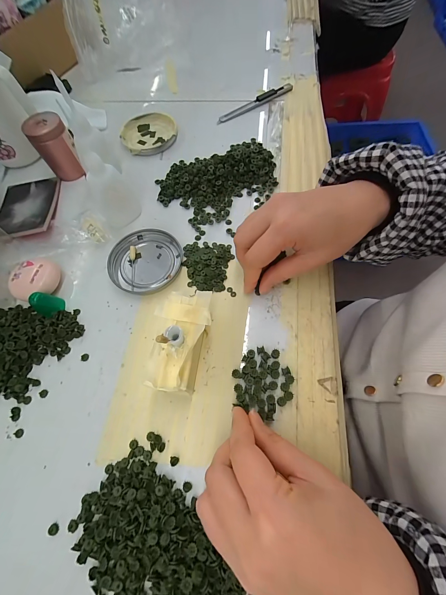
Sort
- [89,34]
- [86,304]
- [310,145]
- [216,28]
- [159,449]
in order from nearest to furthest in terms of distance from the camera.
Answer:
1. [159,449]
2. [86,304]
3. [310,145]
4. [89,34]
5. [216,28]

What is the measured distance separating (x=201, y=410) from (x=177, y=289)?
0.394 feet

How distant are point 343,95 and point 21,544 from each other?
4.929 feet

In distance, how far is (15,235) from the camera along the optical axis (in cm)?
29.4

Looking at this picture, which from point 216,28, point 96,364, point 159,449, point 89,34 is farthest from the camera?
point 216,28

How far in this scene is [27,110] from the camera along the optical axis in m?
0.313

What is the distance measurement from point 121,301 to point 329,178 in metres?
0.241

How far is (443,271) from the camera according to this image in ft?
0.731

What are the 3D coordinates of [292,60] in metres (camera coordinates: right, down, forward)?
(0.119, -0.407, 0.444)

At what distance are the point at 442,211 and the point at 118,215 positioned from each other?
0.334 meters

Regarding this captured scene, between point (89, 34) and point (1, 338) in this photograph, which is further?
point (89, 34)

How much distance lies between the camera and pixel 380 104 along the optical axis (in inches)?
44.40

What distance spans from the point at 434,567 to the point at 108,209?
1.208 ft

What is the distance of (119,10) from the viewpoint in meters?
0.440

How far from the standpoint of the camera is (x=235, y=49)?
37.04 inches

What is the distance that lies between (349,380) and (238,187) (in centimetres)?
26.3

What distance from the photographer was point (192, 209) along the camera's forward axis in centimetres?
31.3

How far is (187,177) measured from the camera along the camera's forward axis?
1.053 ft

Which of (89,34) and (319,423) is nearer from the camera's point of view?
(319,423)

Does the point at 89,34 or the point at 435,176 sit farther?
the point at 89,34

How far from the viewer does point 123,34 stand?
0.454 meters

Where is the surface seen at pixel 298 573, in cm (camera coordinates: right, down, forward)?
(3.6, 13.3, 12.5)

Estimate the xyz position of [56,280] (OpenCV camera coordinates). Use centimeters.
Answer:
(-17.6, -1.7, 27.3)
